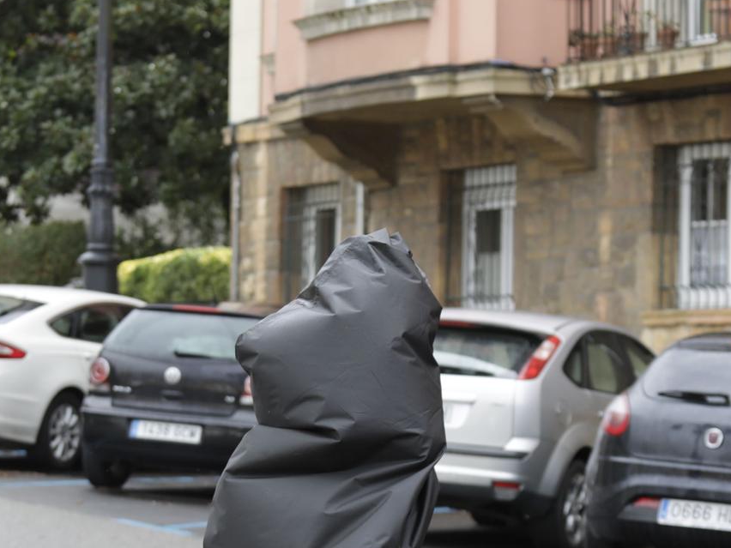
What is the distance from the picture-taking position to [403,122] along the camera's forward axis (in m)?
24.3

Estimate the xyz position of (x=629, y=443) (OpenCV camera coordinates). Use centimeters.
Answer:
(146, 94, 1182)

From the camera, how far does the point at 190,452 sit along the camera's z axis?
15.6m

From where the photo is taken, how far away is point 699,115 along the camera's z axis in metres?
21.3

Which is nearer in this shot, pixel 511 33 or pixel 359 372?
pixel 359 372

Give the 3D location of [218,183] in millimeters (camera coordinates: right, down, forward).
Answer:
(-2441, -1493, 35300)

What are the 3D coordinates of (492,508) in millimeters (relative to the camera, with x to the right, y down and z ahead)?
(809, 1496, 13574)

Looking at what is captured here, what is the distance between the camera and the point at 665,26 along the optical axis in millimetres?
21343

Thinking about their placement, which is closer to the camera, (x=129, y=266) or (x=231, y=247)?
(x=231, y=247)

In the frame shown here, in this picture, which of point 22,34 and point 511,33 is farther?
point 22,34

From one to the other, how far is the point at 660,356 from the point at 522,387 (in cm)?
165

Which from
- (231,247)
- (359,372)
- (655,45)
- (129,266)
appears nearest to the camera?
(359,372)

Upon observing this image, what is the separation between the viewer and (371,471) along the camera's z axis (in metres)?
5.36

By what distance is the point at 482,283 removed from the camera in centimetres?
2387

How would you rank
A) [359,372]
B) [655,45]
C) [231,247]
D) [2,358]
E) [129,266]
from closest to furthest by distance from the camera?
1. [359,372]
2. [2,358]
3. [655,45]
4. [231,247]
5. [129,266]

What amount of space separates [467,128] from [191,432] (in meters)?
8.97

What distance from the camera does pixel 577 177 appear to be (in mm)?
22532

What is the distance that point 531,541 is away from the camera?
14.4m

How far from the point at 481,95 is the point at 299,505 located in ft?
55.5

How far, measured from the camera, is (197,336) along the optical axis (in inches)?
634

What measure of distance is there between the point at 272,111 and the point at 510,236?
3.25 metres

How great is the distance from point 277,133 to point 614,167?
5893mm

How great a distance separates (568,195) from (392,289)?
57.0 feet
